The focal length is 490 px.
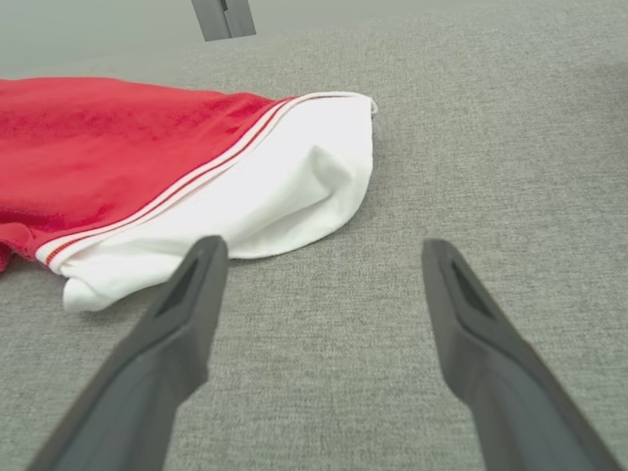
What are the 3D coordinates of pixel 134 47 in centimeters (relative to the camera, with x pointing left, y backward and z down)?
(26.3, -69.8, -27.6)

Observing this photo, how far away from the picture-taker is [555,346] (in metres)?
0.157

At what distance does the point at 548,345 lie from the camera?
0.157m

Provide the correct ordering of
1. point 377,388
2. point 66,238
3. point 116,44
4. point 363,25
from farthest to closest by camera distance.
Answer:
point 116,44
point 363,25
point 66,238
point 377,388

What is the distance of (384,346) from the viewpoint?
16.5 centimetres

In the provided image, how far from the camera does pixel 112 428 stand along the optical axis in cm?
6.6

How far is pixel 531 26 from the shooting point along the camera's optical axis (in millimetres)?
311

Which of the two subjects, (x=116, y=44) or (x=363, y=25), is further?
(x=116, y=44)

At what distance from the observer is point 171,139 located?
24.2 cm

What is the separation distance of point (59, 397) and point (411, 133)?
18.8 centimetres

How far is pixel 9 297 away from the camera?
21.2cm

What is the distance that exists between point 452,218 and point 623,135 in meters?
0.093

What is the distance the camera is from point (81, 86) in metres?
0.271

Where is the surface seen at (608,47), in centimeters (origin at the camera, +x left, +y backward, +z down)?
(-16.8, -27.6, -10.8)

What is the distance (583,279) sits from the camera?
0.171 meters

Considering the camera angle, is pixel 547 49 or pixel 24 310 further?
pixel 547 49

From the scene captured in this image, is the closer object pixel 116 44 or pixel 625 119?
pixel 625 119

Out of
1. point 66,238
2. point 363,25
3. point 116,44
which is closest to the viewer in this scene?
point 66,238

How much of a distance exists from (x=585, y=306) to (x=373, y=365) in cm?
7.3

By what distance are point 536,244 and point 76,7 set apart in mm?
711

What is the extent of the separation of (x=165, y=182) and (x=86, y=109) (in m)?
0.082

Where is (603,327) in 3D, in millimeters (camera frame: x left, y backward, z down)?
(-91, -158, 29)

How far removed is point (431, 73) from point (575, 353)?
0.181m
